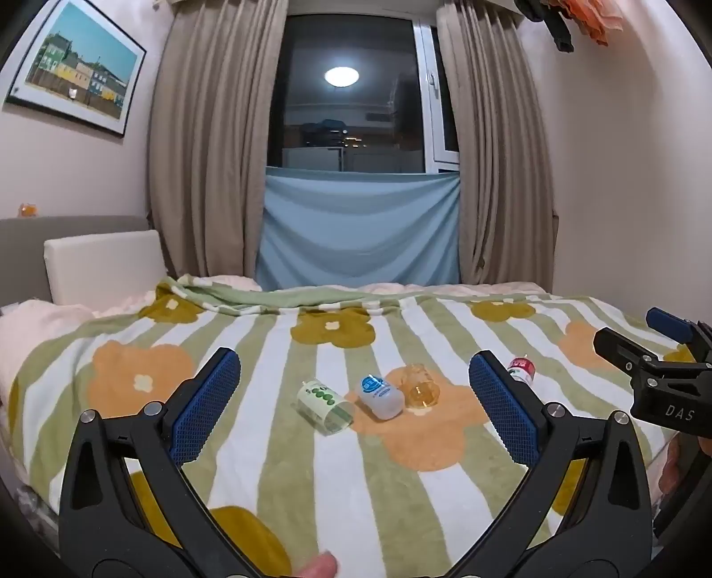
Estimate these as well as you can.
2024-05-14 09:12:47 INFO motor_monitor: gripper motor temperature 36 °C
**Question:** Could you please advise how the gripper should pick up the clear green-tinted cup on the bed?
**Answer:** Gently, without squeezing hard

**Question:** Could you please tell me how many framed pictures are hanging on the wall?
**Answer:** One

**Question:** What's the depth to the blue label at (373,384) in centimeters? Round it. Write numbers in words.
**Answer:** Forty-five centimetres

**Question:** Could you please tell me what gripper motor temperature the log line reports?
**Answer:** 36 °C

**Question:** What's the camera depth reading for point (246,386) in centimeters? Round it. Write numbers in words.
**Answer:** Fifty-two centimetres

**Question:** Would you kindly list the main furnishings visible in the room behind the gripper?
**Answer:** Bed, curtains, window, framed picture, blue cloth

**Question:** Estimate the true distance between the blue label at (373,384) and point (333,184). Answer in centimeters. Round it. Write numbers in words.
**Answer:** One hundred six centimetres

